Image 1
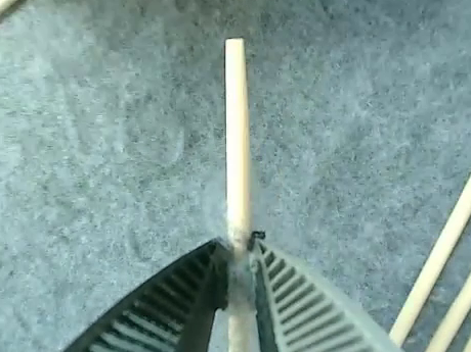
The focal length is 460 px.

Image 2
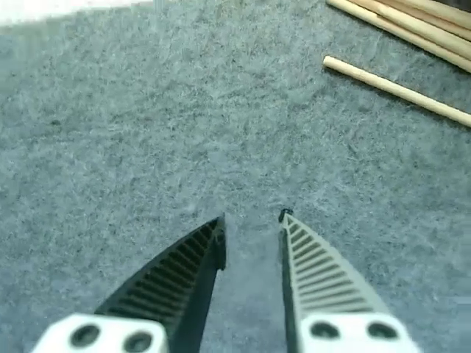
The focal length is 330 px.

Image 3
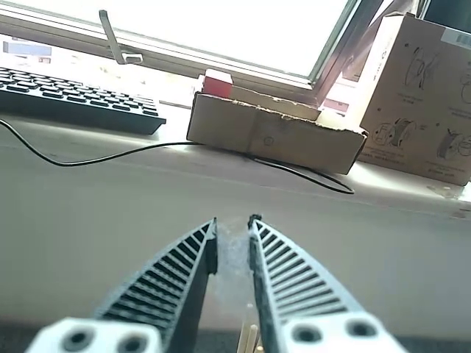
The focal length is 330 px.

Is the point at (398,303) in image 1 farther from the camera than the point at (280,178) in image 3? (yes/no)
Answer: No.
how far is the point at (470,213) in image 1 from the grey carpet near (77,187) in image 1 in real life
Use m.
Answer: 0.149 m.
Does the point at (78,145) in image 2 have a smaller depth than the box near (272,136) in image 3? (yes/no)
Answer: Yes.
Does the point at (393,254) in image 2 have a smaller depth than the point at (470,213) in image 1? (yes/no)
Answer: No.
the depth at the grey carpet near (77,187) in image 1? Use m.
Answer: 0.188 m.
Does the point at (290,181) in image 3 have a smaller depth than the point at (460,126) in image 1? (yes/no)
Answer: No.
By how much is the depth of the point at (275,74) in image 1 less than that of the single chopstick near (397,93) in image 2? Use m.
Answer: 0.028 m.
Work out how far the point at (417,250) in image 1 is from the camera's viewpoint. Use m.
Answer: 0.167 m.
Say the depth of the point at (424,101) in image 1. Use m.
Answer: 0.159 m.
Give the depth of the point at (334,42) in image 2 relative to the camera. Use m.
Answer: 0.203 m.
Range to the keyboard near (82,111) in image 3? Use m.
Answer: 0.311 m.
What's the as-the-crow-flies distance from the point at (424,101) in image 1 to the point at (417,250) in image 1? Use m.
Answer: 0.054 m.
